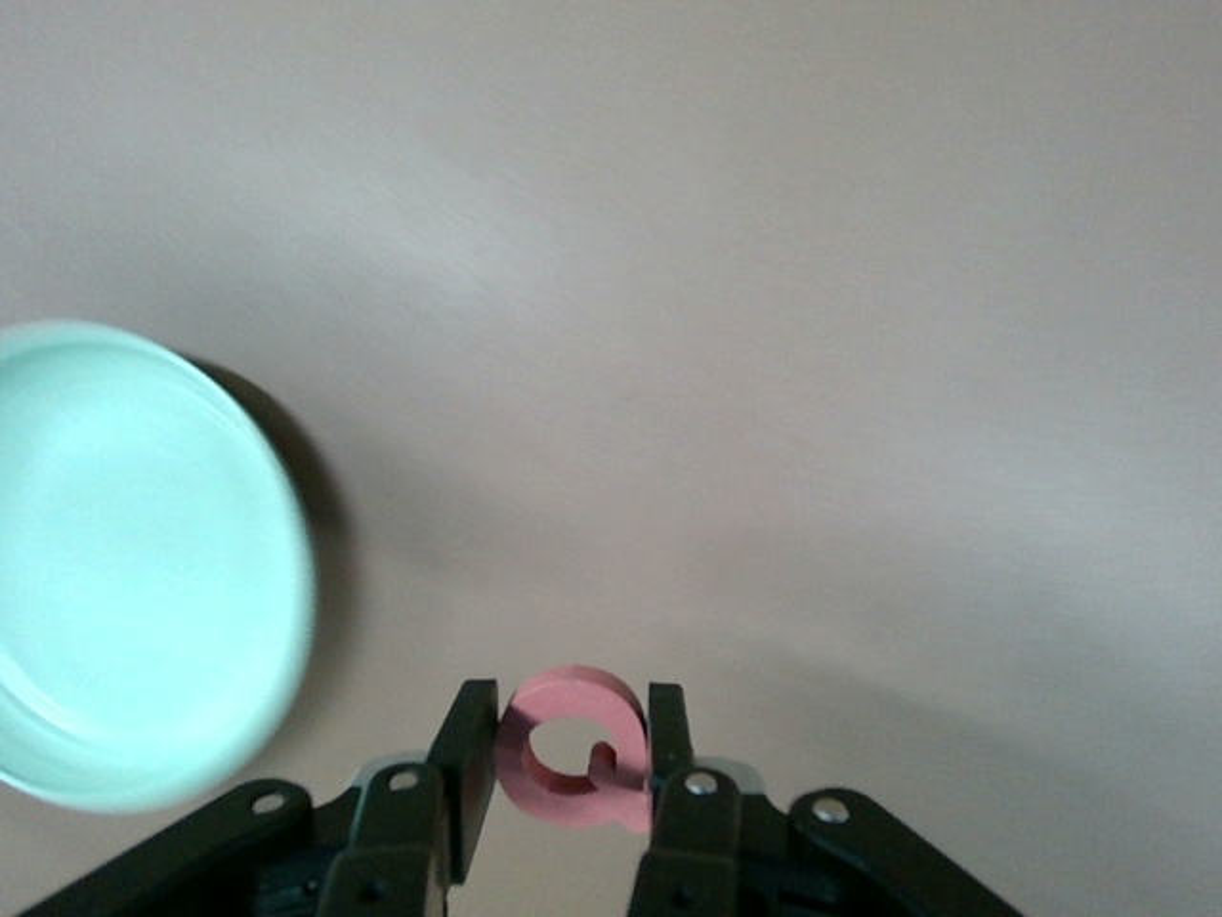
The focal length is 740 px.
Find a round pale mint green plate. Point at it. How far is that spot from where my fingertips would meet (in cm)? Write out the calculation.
Where the fingertips would meet: pixel (570, 746), depth ≈ 16.4 cm
Round pale mint green plate: pixel (159, 577), depth ≈ 32.1 cm
Forward = object depth − fingertip depth = 32.1 − 16.4 = 15.7 cm
Right of the fingertips ≈ -19.0 cm
Down from the fingertips ≈ -1.4 cm
Straight-line distance = √(forward² + right² + down²) = √(15.7² + (-19.0)² + (-1.4)²) = 24.7 cm
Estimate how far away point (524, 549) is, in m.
0.306
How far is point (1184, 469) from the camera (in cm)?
27.5
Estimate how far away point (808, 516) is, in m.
0.292
